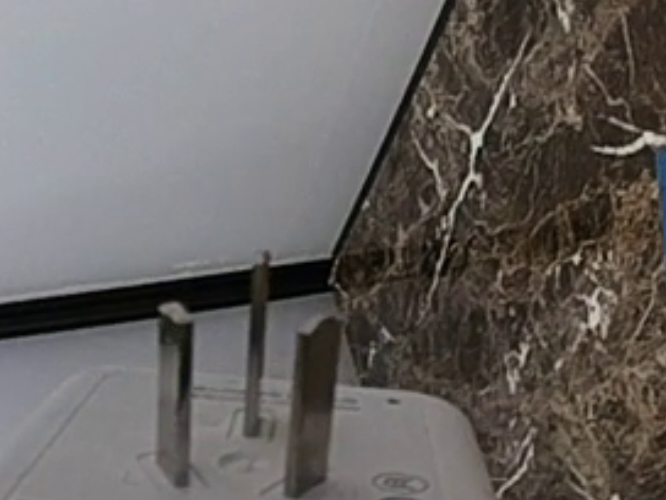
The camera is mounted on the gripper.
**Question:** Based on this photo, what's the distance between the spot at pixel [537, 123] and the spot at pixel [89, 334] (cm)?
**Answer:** 56.3 centimetres

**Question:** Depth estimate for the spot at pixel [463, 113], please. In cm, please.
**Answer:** 59.1 centimetres

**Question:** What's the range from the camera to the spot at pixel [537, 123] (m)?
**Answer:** 0.509 metres

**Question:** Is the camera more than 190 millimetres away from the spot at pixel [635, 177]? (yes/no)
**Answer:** yes

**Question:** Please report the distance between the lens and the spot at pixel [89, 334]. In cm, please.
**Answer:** 87.8 centimetres

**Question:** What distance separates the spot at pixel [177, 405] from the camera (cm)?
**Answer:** 8.3 centimetres

